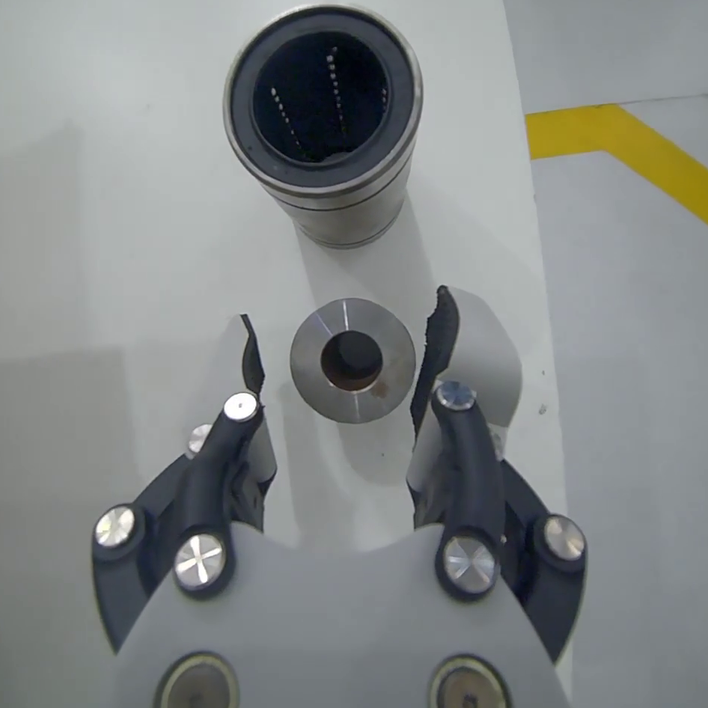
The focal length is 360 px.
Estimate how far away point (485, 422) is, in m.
0.079
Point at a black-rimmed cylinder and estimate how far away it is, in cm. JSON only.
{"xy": [324, 91], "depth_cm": 10.7}
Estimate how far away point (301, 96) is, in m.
0.105
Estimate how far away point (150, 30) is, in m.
0.165
